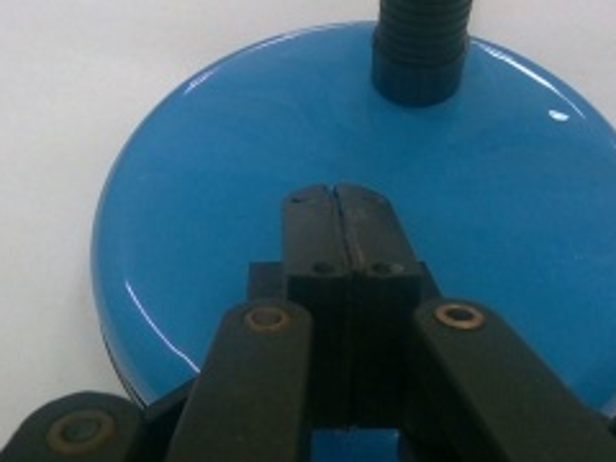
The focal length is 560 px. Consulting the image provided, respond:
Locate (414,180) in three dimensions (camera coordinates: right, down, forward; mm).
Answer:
(26, -12, 137)

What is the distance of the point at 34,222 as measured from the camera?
0.539 ft

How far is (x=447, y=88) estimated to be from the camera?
0.150 m

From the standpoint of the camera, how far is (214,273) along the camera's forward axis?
0.407 feet

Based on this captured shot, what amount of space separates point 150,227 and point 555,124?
0.347 ft

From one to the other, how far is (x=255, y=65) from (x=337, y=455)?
0.109 meters

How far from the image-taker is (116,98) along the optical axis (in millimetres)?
194

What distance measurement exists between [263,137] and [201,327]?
5.4cm

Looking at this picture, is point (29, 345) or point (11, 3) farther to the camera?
point (11, 3)

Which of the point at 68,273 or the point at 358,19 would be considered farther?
the point at 358,19

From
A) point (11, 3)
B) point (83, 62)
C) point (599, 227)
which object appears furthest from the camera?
point (11, 3)

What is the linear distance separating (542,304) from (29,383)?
12.2cm

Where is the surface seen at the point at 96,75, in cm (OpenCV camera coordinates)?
(-7.7, -5.7, 20.2)

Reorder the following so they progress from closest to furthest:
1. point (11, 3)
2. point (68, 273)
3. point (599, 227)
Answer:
point (599, 227) → point (68, 273) → point (11, 3)

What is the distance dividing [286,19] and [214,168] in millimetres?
101

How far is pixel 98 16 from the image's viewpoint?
0.222 m

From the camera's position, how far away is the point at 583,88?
189mm

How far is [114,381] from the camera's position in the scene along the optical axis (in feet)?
0.444

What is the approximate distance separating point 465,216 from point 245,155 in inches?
2.22

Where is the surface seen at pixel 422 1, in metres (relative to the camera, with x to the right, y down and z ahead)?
(0.026, -0.053, 0.131)

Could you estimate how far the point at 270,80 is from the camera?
158mm

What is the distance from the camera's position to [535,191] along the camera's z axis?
13.4cm
